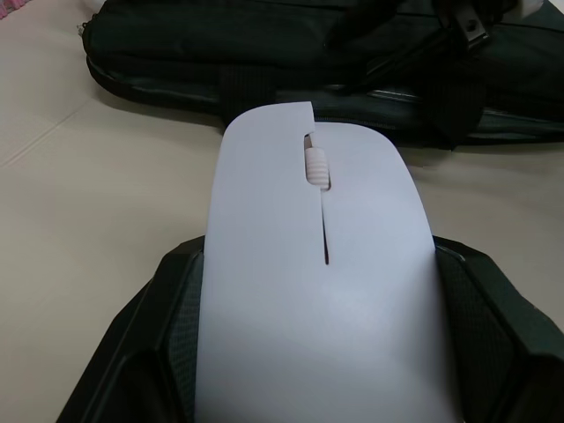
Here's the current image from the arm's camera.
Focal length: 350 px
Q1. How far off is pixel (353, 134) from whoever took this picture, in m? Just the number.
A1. 0.109

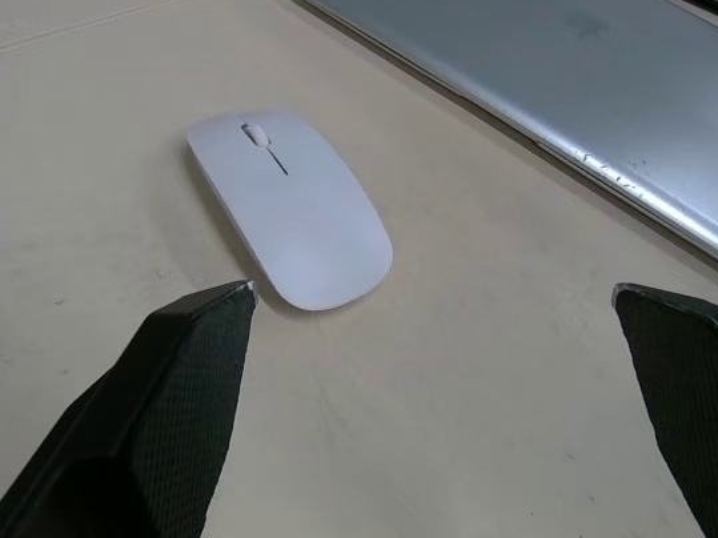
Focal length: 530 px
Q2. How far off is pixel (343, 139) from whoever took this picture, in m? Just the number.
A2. 0.248

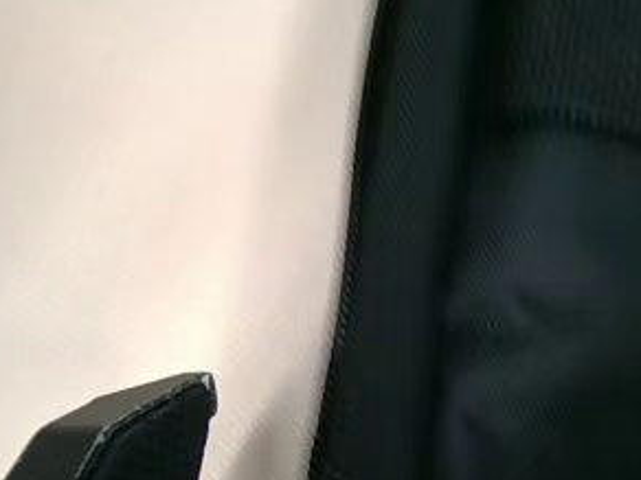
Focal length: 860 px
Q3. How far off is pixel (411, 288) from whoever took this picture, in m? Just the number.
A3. 0.113

